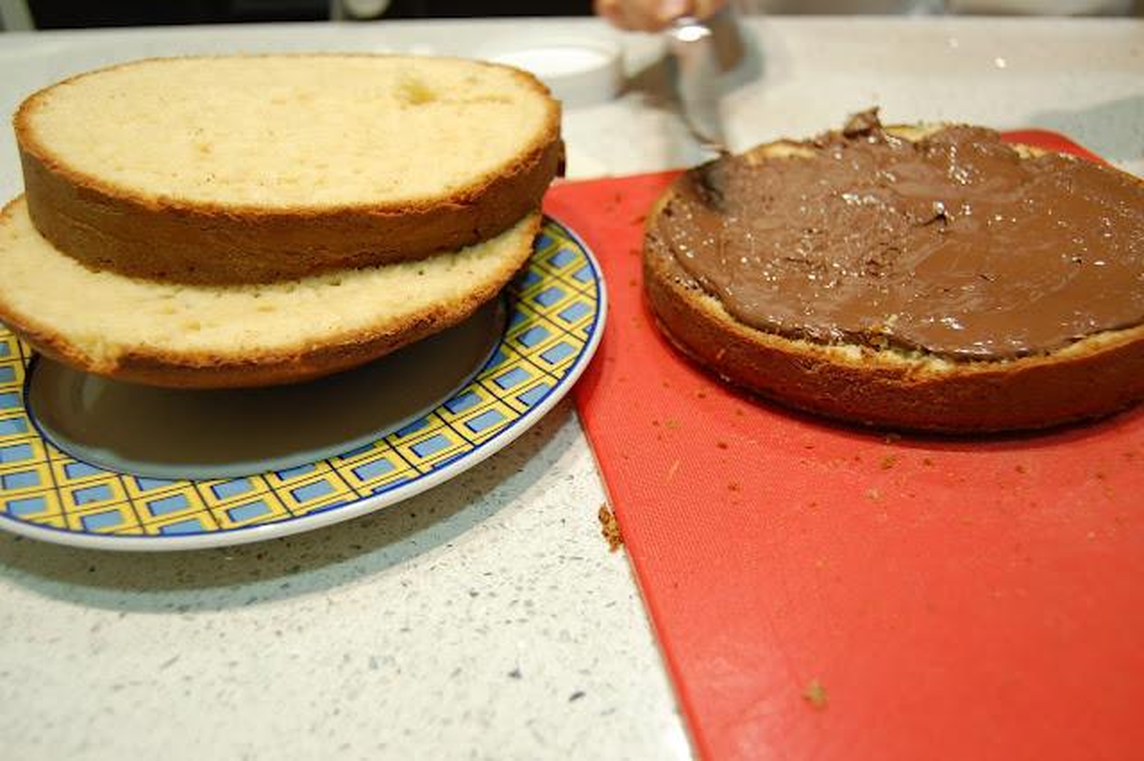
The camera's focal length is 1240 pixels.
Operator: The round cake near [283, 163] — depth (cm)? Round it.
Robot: 49
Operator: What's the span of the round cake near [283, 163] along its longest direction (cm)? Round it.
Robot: 21
